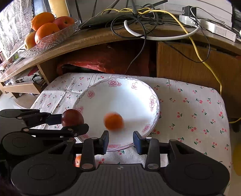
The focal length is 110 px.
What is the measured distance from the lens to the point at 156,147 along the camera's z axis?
0.082m

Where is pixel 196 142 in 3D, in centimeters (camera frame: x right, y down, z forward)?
(14.1, 6.7, 16.8)

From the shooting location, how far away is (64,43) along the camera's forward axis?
24.5 cm

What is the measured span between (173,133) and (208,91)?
0.526 ft

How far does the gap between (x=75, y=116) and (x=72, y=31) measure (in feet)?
0.891

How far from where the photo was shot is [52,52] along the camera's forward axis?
9.64 inches

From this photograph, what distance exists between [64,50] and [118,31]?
14.9cm

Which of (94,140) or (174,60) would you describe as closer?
(94,140)

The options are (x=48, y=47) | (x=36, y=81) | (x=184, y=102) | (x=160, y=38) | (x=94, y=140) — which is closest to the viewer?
(x=94, y=140)

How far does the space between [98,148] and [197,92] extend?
25.9cm

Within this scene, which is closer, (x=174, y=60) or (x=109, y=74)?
(x=174, y=60)

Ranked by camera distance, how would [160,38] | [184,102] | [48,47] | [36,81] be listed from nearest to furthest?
1. [160,38]
2. [184,102]
3. [48,47]
4. [36,81]

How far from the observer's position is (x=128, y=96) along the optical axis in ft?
0.862

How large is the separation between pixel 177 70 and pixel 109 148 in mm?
240

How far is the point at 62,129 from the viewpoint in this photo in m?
0.136

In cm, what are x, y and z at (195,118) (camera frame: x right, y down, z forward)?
(15.8, 2.5, 19.8)

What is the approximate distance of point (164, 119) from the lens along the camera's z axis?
0.215 metres

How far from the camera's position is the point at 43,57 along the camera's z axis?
254mm

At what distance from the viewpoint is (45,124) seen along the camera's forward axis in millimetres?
253

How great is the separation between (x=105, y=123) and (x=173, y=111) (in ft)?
0.473

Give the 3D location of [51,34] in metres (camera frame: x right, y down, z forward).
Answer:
(-0.175, -0.181, 0.198)

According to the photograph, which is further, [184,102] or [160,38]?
[184,102]

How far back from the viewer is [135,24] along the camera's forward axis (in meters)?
0.223
